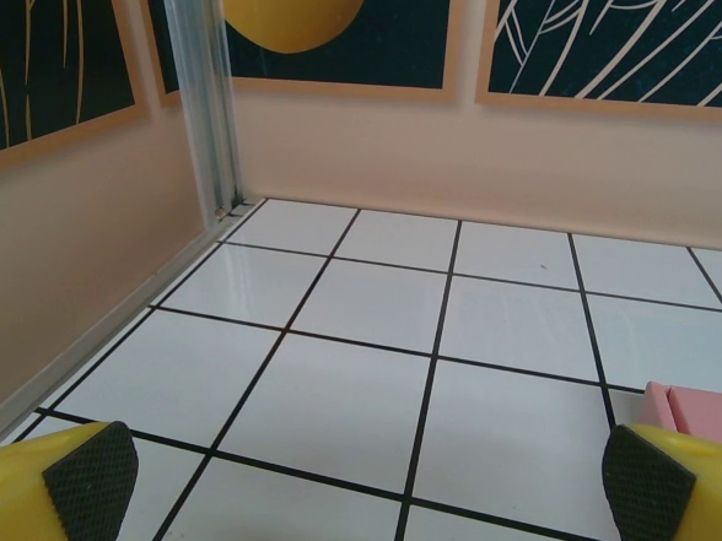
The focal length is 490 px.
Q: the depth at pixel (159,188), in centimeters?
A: Roughly 45.6 centimeters
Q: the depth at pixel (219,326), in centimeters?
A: Roughly 32.8 centimeters
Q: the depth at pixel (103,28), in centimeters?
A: Roughly 37.3 centimeters
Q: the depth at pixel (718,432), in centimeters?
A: Roughly 20.1 centimeters
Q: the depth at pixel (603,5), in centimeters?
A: Roughly 38.7 centimeters
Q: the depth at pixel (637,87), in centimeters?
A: Roughly 40.8 centimeters
